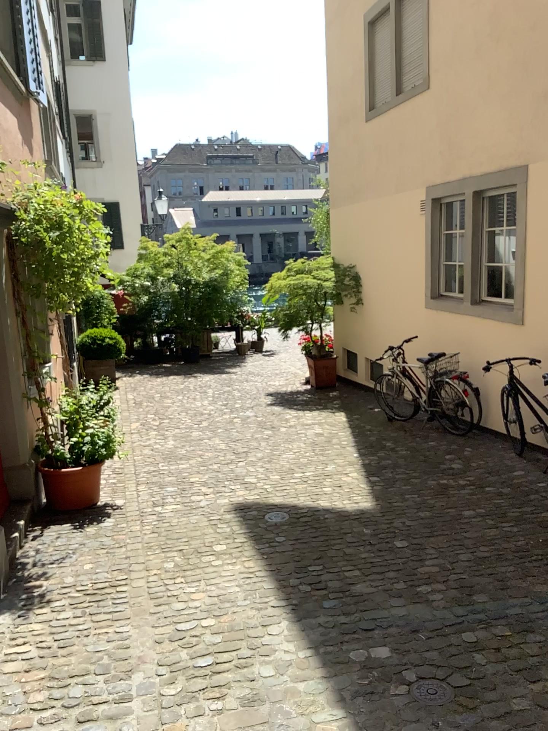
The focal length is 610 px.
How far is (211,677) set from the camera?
278 cm

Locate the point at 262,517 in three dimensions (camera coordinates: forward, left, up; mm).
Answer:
(4566, 94, -1149)

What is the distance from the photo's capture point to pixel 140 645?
3.05 meters

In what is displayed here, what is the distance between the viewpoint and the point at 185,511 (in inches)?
184

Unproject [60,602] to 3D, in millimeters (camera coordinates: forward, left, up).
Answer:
(3473, 1225, -1361)

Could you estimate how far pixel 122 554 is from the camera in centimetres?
403

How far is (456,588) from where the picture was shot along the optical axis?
348 cm

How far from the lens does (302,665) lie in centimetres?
283

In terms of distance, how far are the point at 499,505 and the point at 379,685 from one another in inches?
92.9

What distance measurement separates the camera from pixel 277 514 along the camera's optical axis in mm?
4621

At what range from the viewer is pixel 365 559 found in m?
3.87

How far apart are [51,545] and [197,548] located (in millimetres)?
1032

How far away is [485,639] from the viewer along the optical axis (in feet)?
9.71

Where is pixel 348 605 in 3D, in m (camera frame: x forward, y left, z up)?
(3.34, -0.40, -1.32)
